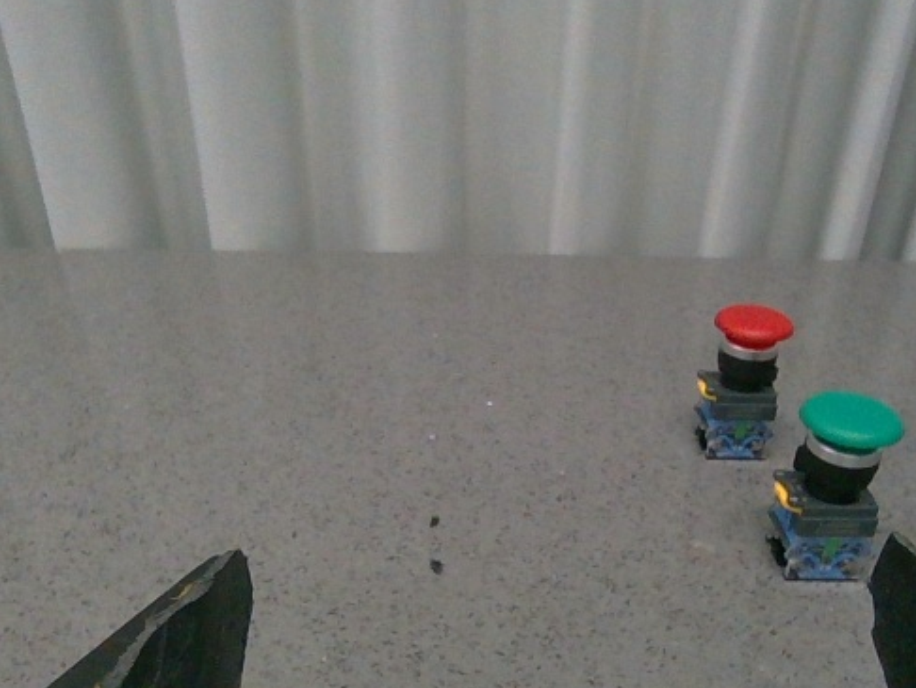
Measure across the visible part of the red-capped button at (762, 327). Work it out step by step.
Physical size ≈ 3.5 cm
Endpoints: (719, 327), (792, 327)
Size in the image = 792 - 719 = 73 px
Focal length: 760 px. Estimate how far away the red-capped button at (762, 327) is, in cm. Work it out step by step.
Distance = focal length * physical size / size in the image = 760 * 3.5 / 73 = 36.4 cm
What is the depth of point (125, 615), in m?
0.301
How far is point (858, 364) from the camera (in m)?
0.511
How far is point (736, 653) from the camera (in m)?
0.286
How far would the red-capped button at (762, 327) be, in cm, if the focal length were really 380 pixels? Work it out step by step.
Distance = focal length * physical size / size in the image = 380 * 3.5 / 73 = 18.2 cm
